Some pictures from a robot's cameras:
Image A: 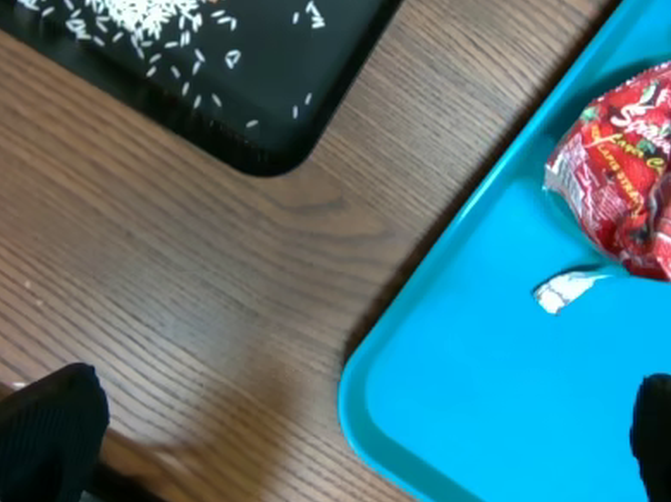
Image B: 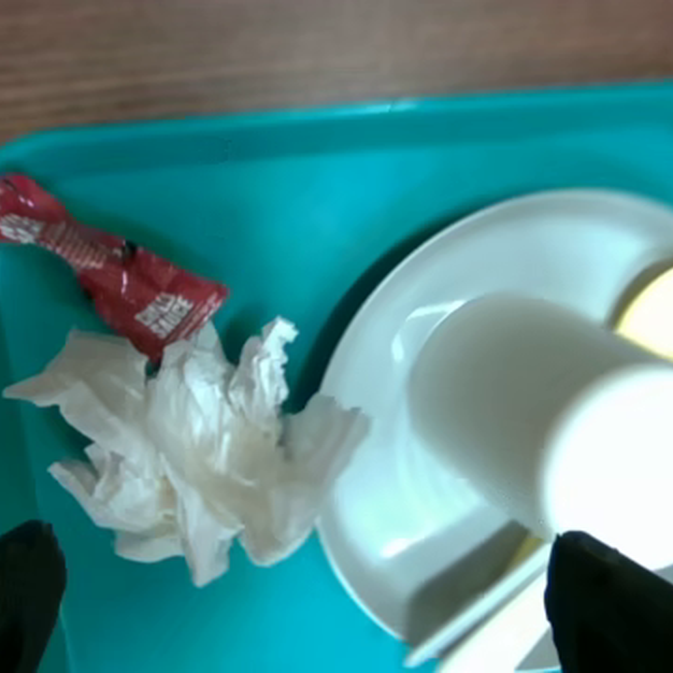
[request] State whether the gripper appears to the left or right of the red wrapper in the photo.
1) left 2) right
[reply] 2)
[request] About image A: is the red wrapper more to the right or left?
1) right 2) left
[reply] 1)
